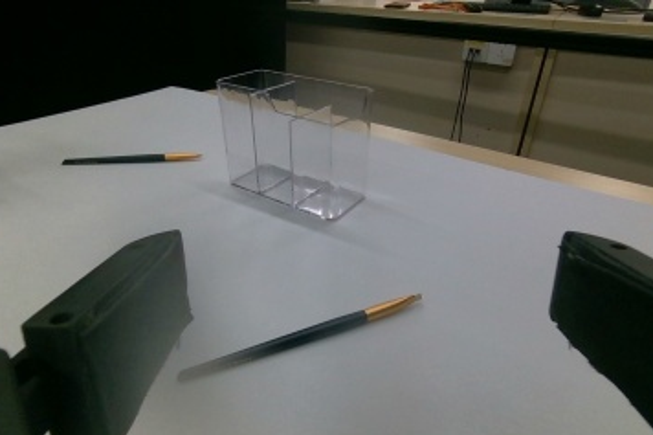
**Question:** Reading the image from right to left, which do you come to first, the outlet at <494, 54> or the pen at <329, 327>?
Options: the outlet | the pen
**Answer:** the outlet

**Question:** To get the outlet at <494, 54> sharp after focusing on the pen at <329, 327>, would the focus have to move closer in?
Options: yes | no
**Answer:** no

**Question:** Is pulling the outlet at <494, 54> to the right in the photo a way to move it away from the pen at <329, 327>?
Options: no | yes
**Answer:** yes

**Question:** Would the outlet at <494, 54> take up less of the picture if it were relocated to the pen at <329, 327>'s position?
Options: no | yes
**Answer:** no

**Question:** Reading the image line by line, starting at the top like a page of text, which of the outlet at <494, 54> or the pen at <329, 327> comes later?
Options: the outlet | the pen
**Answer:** the pen

